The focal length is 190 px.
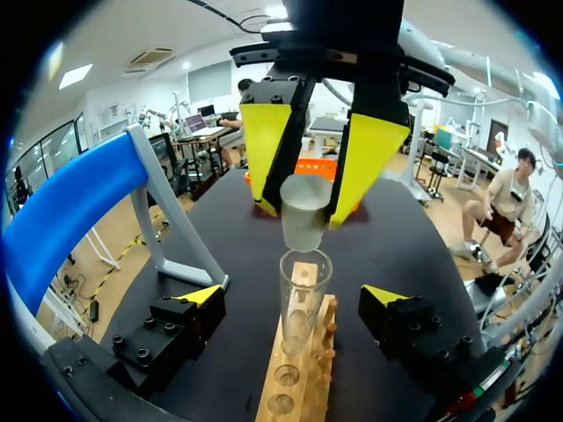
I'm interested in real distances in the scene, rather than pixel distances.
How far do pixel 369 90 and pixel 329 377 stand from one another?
0.881ft

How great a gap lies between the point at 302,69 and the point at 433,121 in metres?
5.902

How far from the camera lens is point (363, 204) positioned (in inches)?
19.33

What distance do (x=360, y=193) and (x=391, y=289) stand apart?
0.875 feet

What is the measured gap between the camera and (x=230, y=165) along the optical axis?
2.522 meters

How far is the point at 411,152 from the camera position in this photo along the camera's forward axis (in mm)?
1896

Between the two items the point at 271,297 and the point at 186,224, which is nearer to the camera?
the point at 186,224

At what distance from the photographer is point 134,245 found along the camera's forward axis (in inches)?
55.83

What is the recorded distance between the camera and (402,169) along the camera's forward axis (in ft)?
9.583

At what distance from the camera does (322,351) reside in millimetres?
188

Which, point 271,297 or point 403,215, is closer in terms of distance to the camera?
point 271,297

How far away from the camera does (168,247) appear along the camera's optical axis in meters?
0.359

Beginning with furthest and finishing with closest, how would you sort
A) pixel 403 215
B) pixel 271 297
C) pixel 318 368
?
pixel 403 215 > pixel 271 297 > pixel 318 368

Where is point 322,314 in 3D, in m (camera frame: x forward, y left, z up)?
(0.235, -0.044, -0.132)

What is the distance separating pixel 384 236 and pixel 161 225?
2056 mm

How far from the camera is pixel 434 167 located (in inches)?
80.05

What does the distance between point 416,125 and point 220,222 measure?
240.1cm

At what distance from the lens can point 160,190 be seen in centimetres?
18.2

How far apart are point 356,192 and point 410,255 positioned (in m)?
0.340

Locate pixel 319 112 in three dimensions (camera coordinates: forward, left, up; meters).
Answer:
(4.392, -0.784, 2.869)

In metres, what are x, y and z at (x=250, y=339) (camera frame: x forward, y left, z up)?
(0.217, 0.056, -0.167)

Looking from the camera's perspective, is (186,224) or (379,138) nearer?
(379,138)

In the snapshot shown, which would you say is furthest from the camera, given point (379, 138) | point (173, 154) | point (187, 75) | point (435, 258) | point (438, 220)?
point (187, 75)
